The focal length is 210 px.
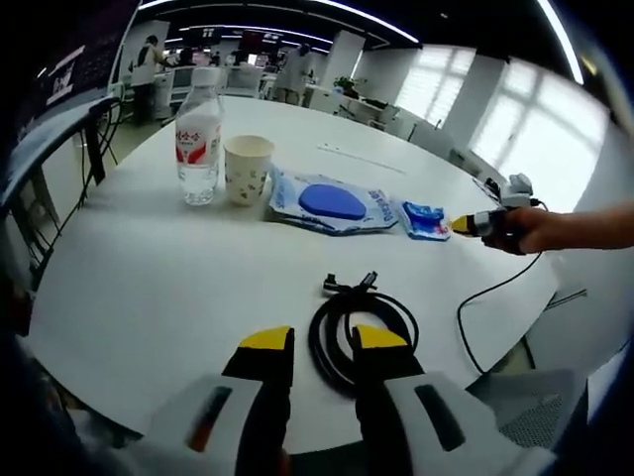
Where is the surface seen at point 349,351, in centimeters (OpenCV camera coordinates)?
(2.5, 10.9, 17.6)

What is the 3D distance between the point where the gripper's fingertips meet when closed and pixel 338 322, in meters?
0.081

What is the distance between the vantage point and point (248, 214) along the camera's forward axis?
26.4 centimetres

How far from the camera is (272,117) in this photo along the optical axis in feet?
2.130

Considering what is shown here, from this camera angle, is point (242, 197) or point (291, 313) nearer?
point (291, 313)

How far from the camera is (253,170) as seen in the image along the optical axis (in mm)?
230

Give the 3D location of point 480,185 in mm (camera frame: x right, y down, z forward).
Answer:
(1190, -380, 1211)

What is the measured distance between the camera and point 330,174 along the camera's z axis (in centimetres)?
42.5

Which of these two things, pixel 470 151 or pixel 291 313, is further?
pixel 470 151

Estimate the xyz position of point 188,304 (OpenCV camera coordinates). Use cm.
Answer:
(-12.4, 6.3, 15.6)

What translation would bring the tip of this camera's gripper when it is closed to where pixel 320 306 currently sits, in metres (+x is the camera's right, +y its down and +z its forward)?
(0.000, 0.020, 0.078)

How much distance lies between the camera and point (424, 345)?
0.651 ft

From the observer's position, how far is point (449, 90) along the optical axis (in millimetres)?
2481

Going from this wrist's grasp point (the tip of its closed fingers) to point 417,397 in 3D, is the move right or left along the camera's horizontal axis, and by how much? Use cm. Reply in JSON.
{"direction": "right", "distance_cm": 3.2}

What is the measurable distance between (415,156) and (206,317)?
103.9 centimetres

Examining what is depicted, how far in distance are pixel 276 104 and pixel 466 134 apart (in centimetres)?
290.1

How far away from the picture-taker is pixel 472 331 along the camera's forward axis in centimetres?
23.0

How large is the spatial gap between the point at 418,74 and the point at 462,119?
6.030ft

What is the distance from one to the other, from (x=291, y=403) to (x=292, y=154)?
0.453m

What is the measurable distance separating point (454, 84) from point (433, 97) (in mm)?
555

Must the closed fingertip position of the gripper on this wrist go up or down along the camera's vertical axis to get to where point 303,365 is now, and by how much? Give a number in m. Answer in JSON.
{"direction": "down", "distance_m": 0.060}

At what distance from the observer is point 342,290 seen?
0.211 m

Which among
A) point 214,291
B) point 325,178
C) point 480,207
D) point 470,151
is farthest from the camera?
point 470,151

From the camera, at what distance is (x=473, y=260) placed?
37.2 cm

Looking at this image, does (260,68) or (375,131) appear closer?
(375,131)

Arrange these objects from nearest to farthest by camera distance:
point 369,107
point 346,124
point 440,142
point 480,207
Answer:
point 480,207 → point 346,124 → point 440,142 → point 369,107

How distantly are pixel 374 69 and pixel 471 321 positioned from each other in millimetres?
6757
